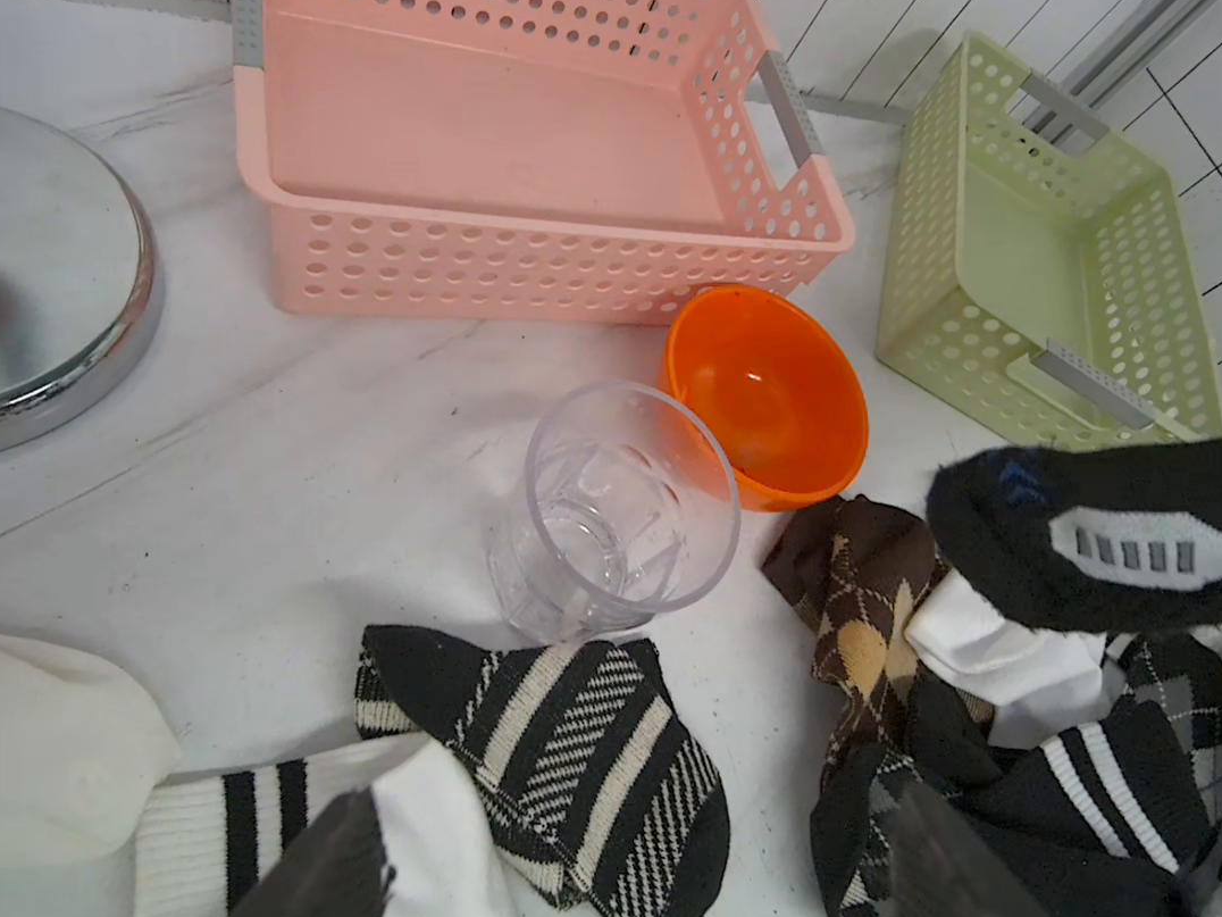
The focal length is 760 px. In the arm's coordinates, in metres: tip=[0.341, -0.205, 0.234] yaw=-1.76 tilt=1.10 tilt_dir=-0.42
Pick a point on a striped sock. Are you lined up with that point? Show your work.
Striped sock: at (577, 764)
Where the gripper would land if lowered straight down: (353, 883)
Gap right in the image ≈ 0.071 m
Gap up in the image ≈ 0.035 m
Image right, in the arm's axes = (cos(yaw), sin(yaw)) = (cos(-1.76), sin(-1.76)) = (-0.188, -0.982)
Image up, in the arm's axes = (-sin(yaw), cos(yaw)) = (0.982, -0.188)
Move = gap right * image right + gap up * image up = 0.071 * (-0.188, -0.982) + 0.035 * (0.982, -0.188) = (0.021, -0.076) m
Target = tip + move = (0.341, -0.205) + (0.021, -0.076) = (0.362, -0.281) m
Length of the move = sqrt(0.021^2 + (-0.076)^2) = 0.079 m
Lined up (within 0.02 m)? 0.079 >= 0.02, so no
